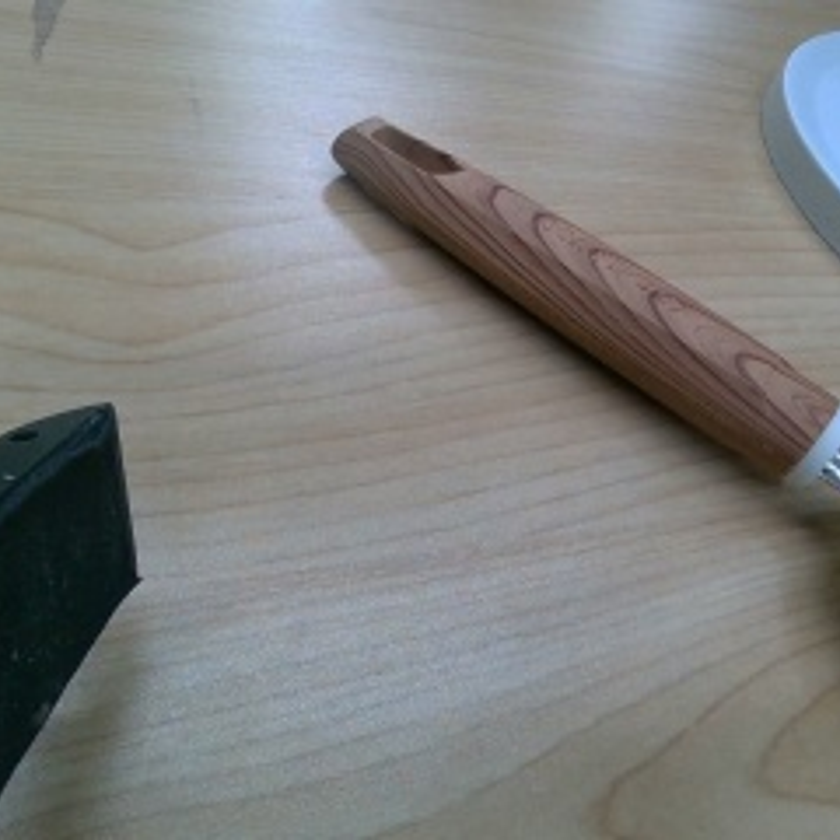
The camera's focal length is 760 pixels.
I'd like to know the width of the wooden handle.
Approximately 1.9 cm.

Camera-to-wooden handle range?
Approximately 14.9 cm.

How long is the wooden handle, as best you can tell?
Approximately 12.0 cm.

